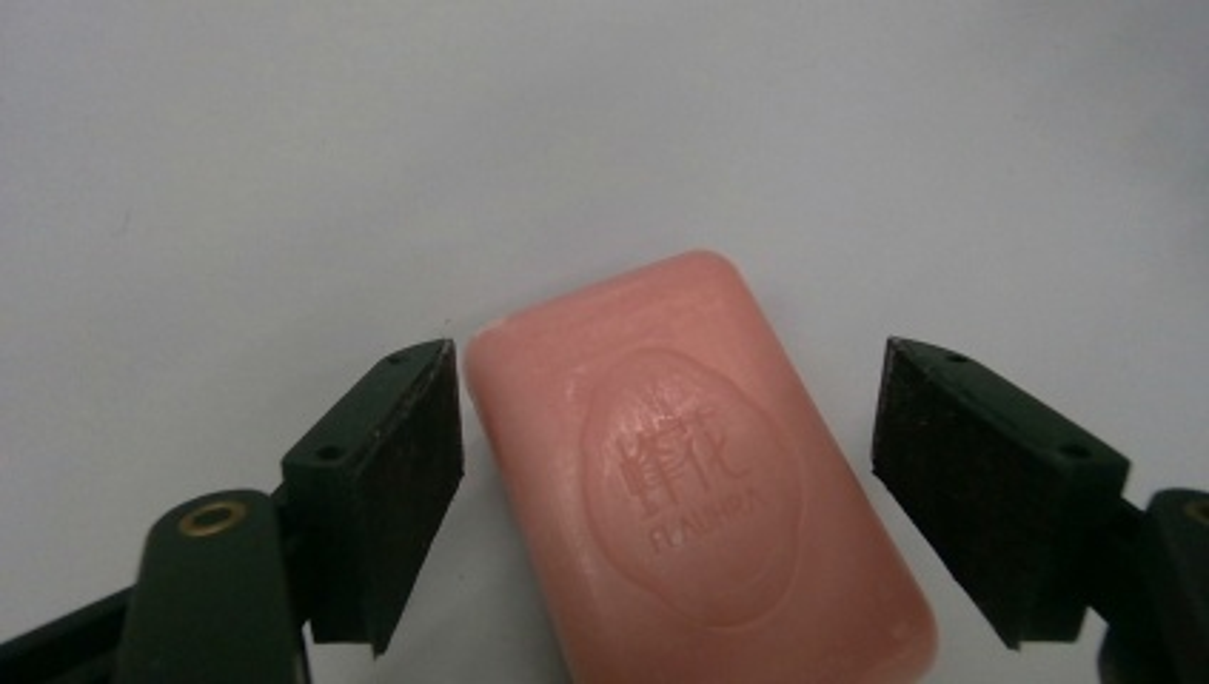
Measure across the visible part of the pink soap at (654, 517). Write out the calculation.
True span ~ 5.0 cm
Opposite edges: (534, 560), (838, 452)
Apparent span = sqrt((838 - 534)**2 + (560 - 452)**2) = 323 px
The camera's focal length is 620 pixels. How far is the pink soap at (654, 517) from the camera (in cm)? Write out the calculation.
Depth = focal length * true span / apparent span = 620 * 5.0 / 323 = 9.6 cm
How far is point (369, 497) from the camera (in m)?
0.068
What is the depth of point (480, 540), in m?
0.117
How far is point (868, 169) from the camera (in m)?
0.153
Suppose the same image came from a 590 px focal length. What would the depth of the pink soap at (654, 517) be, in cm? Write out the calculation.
Depth = focal length * true span / apparent span = 590 * 5.0 / 323 = 9.1 cm
